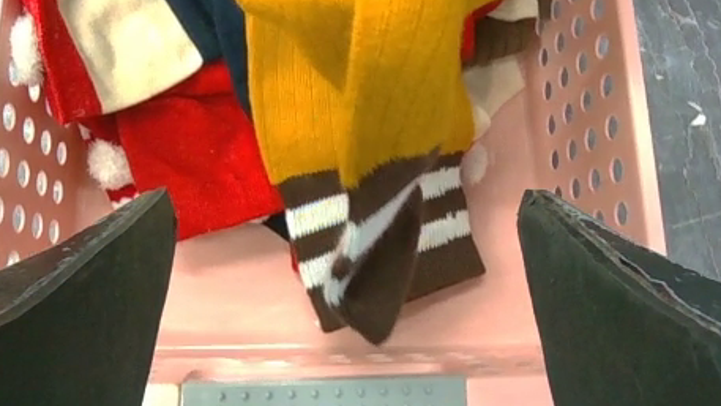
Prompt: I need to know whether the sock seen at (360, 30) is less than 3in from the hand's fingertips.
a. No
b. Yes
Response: b. Yes

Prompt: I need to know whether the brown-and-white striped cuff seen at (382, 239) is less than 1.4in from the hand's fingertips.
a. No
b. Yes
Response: b. Yes

